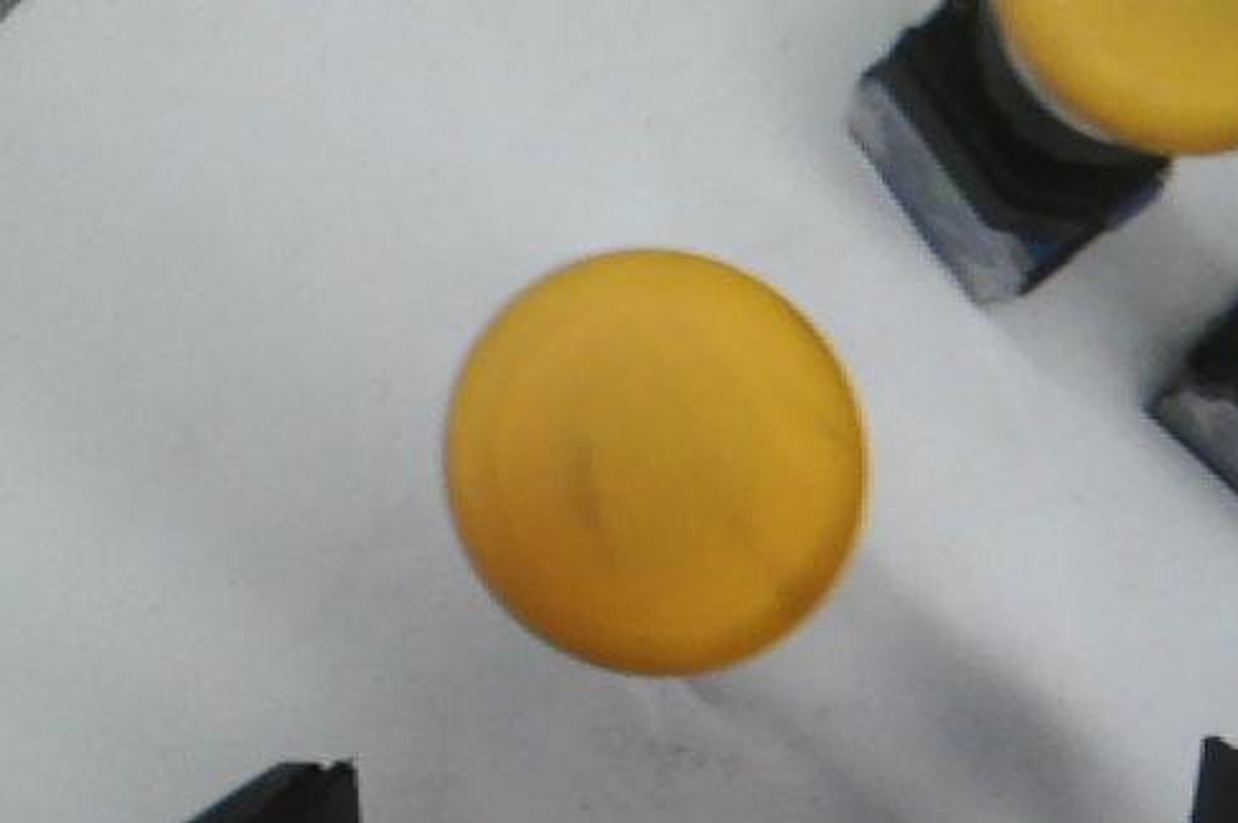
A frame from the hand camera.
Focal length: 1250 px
Can I get the width of the yellow button near (657, 430) (inches)? -> Roughly 1.5 in.
Depth of the yellow button near (657, 430) from the viewer (inches)? -> Roughly 4.4 in.
